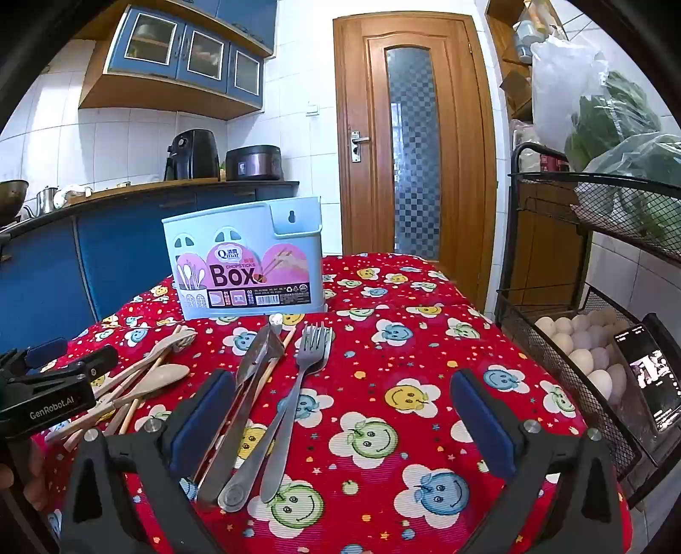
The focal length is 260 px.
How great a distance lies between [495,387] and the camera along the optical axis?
0.154 metres

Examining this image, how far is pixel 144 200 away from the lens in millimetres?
559

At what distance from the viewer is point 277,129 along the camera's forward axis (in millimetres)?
1342

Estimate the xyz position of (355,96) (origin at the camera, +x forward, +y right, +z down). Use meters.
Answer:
(1.133, 0.079, -1.104)

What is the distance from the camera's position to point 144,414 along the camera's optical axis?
0.143 meters

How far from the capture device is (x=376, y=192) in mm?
1328

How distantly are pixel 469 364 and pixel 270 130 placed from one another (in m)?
1.692

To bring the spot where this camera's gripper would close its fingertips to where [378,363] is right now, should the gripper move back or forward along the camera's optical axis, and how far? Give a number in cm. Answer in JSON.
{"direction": "forward", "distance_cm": 7.6}

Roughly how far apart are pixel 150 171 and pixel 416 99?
56.70 inches

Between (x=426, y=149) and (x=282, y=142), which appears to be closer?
(x=426, y=149)

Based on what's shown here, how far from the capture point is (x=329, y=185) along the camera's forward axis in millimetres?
1407

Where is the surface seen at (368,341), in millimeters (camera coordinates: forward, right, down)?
(238, 25, 42)

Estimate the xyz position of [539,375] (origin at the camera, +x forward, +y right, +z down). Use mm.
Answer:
(157, 158, 63)

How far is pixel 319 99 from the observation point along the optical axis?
1211 mm

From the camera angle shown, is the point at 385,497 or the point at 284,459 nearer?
the point at 385,497

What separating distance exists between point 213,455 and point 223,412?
2.84 inches

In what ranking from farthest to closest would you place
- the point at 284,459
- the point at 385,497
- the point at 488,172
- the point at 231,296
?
the point at 488,172 > the point at 231,296 > the point at 284,459 > the point at 385,497

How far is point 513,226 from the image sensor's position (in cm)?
36.9

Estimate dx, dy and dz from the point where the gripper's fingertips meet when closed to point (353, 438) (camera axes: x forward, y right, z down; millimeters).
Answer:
(8, 6, 47)

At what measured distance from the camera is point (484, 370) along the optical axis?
0.573ft

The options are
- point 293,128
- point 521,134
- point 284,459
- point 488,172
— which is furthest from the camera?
point 293,128

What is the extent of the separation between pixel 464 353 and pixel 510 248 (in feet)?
0.973

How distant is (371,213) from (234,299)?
122.8 centimetres

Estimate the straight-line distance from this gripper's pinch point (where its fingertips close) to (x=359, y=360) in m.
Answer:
0.087

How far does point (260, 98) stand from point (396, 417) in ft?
5.916

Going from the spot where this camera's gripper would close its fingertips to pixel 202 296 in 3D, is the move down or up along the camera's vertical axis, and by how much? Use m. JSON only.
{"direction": "up", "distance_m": 0.036}

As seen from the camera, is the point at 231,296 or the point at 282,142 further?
the point at 282,142
